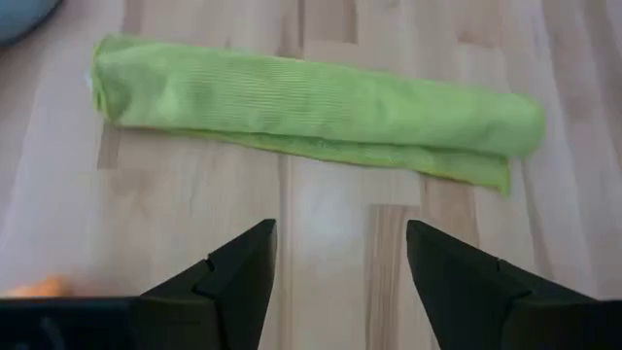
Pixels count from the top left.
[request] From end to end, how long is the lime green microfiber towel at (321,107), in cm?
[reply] around 29.3cm
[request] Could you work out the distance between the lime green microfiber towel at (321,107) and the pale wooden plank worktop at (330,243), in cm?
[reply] around 8.9cm
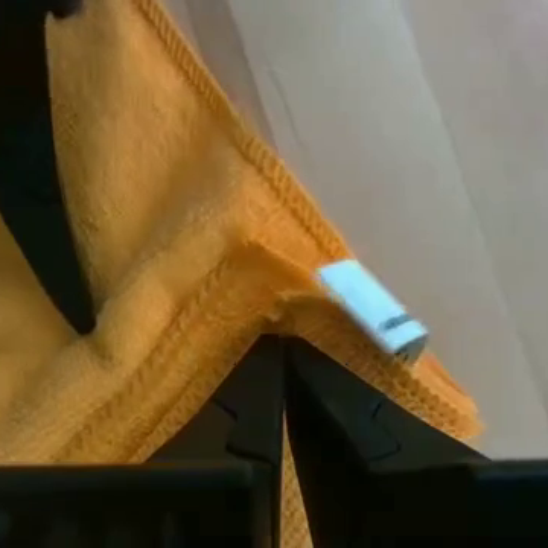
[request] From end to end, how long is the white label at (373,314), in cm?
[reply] around 2.9cm
